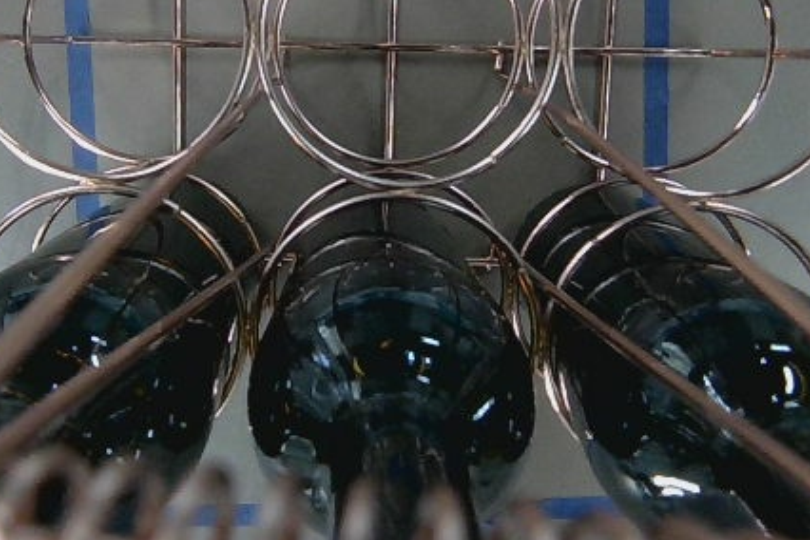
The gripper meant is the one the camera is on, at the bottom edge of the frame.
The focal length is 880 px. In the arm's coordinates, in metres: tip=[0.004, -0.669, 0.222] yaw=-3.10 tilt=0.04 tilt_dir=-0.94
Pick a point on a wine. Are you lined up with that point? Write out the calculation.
Wine: at (390, 375)
Where the gripper would land: (409, 518)
Offset right in the image ≈ -0.002 m
Offset up in the image ≈ 0.018 m
Image right, in the arm's axes = (cos(yaw), sin(yaw)) = (cos(-3.10), sin(-3.10)) = (-0.999, -0.042)
Image up, in the arm's axes = (-sin(yaw), cos(yaw)) = (0.042, -0.999)
Move = offset right × image right + offset up × image up = -0.002 × (-0.999, -0.042) + 0.018 × (0.042, -0.999) = (0.003, -0.018) m
Goal = tip + move = (0.004, -0.669) + (0.003, -0.018) = (0.007, -0.687) m
Length of the move = √(0.003² + (-0.018)²) = 0.018 m
Lined up (within 0.02 m)? 0.018 < 0.02, so yes
